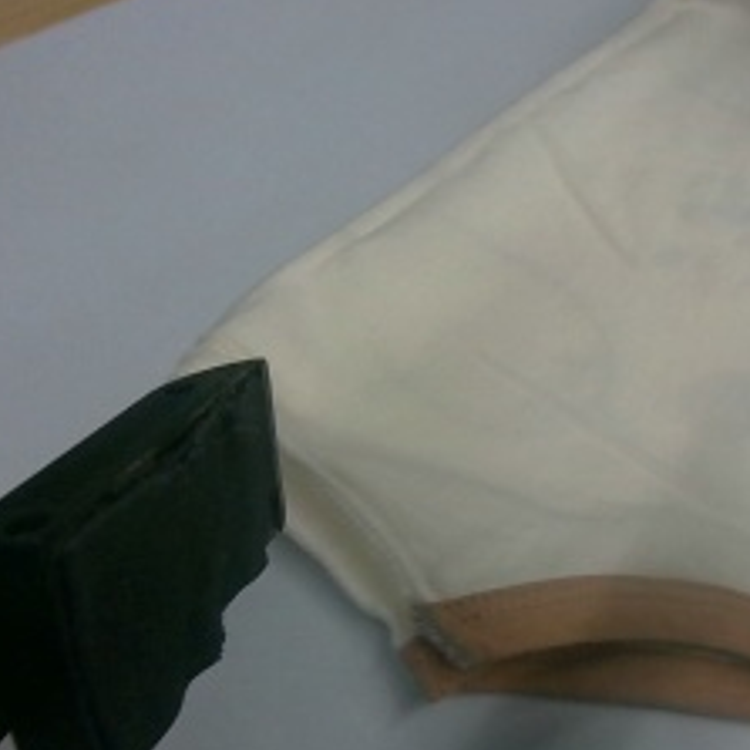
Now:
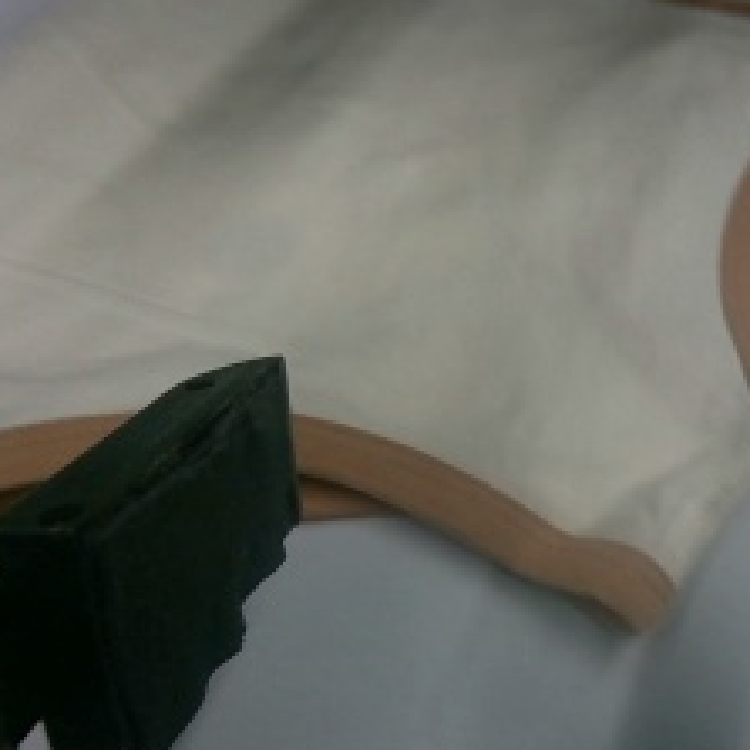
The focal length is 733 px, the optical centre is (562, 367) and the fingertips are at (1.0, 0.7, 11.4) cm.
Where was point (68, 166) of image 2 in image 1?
[551, 276]
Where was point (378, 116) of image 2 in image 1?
out of view
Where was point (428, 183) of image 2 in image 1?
out of view
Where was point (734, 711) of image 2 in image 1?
out of view
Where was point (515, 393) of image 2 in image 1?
out of view
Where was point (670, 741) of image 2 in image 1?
out of view
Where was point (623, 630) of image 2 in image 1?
out of view
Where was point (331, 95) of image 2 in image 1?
out of view
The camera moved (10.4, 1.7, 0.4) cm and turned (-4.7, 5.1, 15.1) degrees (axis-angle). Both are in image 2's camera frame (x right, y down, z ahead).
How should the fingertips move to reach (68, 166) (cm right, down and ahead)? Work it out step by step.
In image 1: (551, 276)
Lens distortion: small
Corrected for the turn = (551, 276) rotated by (4.7, -5.1, -15.1) degrees = (454, 229)
Shift in x = 454 - 68 = 386 px
Pixels from centre = 454 - 562 = -108 px
Depth = (focal length · move right - pixels from centre · move ahead) / shift = (733 · 10.4 - (-108) · 0.4) / 386 = (7623.2 - (-43.2)) / 386 = 7666.4 / 386 = 19.9 cm
Right of the camera ≈ -13.6 cm
Down from the camera ≈ -5.5 cm
From the fingertips = (right, down, depth) - fingertips = (-13.6, -5.5, 19.9) - (1.0, 0.7, 11.4) = (-14.6, -6.2, 8.5) cm
Between the fingers? no
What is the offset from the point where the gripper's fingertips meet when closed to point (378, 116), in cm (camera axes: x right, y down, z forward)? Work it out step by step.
In image 1: out of view, so can't triangulate
Depth by eye ≈ 21.5 cm
Right of the camera = (x - centre x) · depth / focal length = (378 - 562) · 21.5 / 733 = -5.4 cm
Down from the camera = (y - centre y) · depth / focal length = (116 - 367) · 21.5 / 733 = -7.4 cm
From the fingertips = (right, down, depth) - fingertips = (-5.4, -7.4, 21.5) - (1.0, 0.7, 11.4) = (-6.4, -8.1, 10.1) cm
Between the fingers? no
